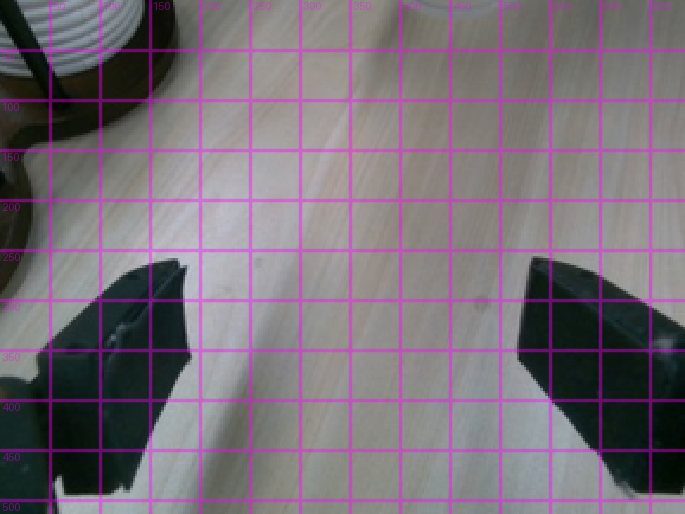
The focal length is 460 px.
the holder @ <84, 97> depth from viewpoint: 16.7 centimetres.
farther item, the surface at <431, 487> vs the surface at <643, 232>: The surface at <643, 232>.
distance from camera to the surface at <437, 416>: 15.9 centimetres.
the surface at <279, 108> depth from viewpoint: 19.4 centimetres.
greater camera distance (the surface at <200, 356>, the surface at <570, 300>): The surface at <200, 356>.
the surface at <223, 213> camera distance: 17.2 centimetres.
